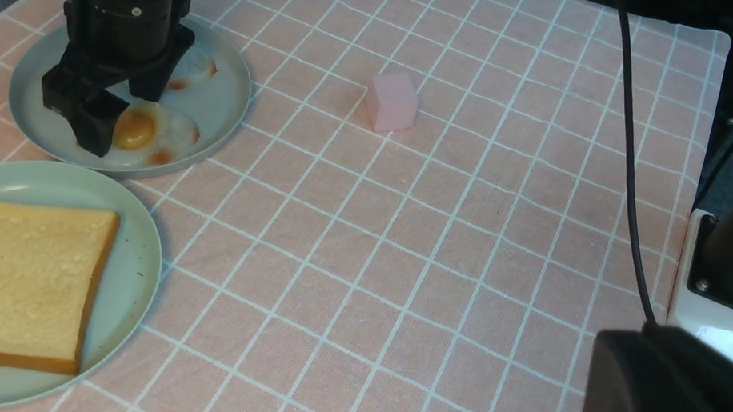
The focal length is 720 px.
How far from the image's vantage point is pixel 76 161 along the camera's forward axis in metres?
0.57

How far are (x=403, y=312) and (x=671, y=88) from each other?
1.346 ft

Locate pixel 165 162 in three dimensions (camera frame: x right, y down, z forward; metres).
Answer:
(-0.162, -0.036, 0.582)

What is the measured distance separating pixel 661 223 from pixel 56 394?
1.592 feet

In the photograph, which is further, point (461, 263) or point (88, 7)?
point (461, 263)

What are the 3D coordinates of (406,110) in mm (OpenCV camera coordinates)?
(34, -83, 619)

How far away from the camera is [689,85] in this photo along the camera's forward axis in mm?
755

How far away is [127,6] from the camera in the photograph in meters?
0.48

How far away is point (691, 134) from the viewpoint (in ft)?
2.31

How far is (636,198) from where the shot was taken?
63.4cm

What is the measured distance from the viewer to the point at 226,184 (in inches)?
22.91

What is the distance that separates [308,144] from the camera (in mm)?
625

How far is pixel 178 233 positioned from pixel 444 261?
205mm

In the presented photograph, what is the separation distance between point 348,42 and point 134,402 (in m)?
0.42

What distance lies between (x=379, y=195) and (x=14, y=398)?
303mm

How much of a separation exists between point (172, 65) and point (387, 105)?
179 millimetres

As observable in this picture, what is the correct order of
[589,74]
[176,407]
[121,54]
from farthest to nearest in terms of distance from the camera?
[589,74], [121,54], [176,407]

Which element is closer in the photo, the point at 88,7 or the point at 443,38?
the point at 88,7

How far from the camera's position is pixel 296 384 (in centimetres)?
48.1

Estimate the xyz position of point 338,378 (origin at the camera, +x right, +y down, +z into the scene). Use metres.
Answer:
(-0.019, 0.117, 0.488)

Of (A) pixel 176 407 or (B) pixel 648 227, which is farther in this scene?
(B) pixel 648 227

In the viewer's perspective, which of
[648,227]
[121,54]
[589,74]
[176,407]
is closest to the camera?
[176,407]

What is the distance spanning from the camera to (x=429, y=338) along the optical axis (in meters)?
0.52
